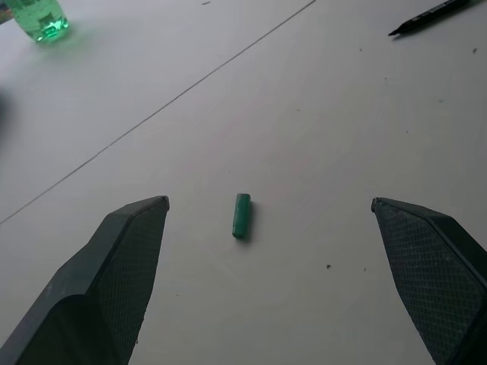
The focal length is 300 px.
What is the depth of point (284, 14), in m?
0.34
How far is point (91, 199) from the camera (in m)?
0.24
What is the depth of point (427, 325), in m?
0.07
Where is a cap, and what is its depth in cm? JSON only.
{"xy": [240, 215], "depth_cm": 20.5}
